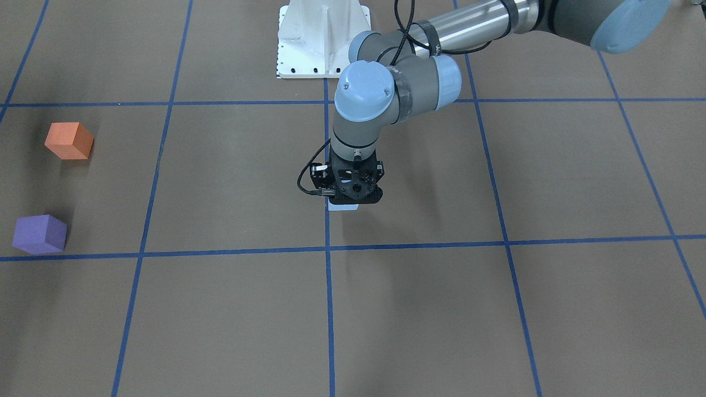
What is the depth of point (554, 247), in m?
0.858
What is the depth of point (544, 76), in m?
1.067
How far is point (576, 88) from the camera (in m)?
1.063
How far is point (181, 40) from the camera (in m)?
1.061
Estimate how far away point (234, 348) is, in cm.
74.4
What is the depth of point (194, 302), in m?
0.776
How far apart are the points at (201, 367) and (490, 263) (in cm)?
62.8
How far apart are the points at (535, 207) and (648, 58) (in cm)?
66.3
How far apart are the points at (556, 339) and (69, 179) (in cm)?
112.1
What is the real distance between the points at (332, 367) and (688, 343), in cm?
73.2
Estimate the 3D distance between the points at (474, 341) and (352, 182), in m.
0.426
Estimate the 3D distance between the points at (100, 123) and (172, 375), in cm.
62.6
